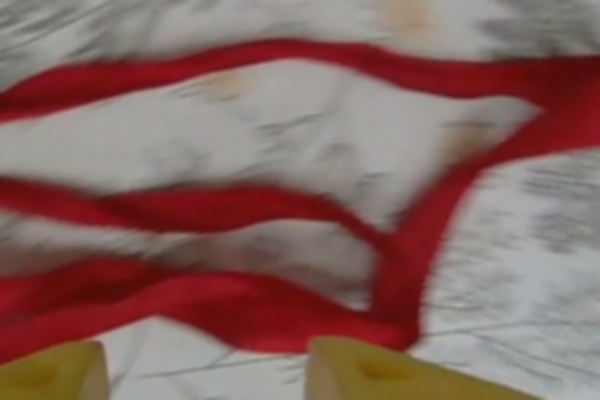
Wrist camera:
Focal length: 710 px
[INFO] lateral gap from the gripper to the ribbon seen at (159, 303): Left by 1.3cm
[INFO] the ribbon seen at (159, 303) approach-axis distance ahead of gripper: 10.1cm
